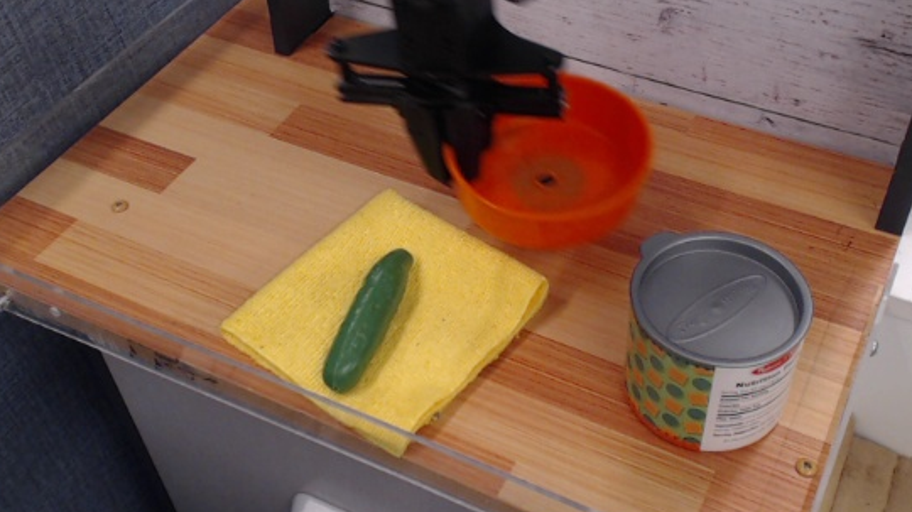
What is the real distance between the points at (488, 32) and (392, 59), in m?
0.042
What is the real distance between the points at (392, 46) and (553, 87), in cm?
7.1
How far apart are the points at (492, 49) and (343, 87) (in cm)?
7.2
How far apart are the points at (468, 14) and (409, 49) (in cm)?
2.8
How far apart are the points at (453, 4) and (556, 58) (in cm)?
4.9
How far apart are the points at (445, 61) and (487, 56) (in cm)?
1.8
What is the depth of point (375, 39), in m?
0.440
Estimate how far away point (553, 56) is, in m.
0.418
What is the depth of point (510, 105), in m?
0.435
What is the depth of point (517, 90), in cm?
43.5
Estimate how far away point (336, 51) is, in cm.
43.8
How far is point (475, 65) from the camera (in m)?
0.421
